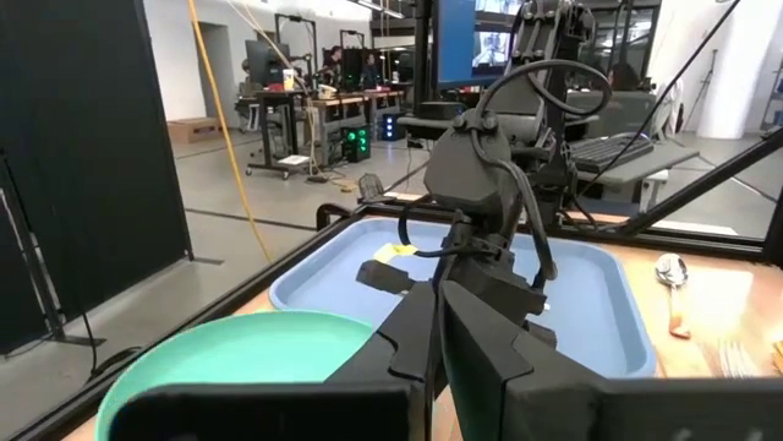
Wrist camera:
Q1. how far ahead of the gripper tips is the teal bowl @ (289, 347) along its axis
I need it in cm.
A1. 23.4 centimetres

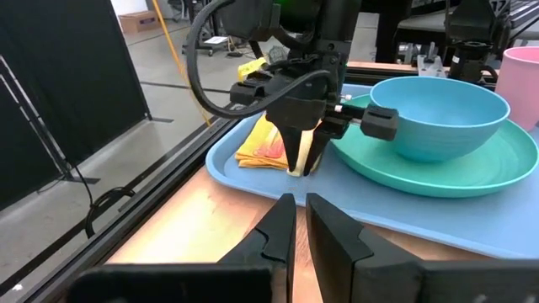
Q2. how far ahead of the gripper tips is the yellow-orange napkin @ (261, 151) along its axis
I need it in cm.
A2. 26.5 centimetres

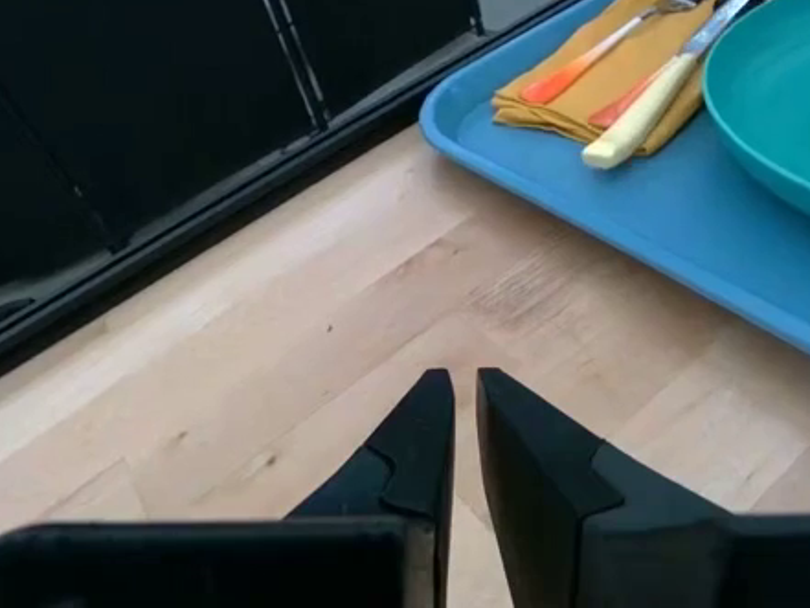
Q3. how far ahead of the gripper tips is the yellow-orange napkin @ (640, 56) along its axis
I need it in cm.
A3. 30.9 centimetres

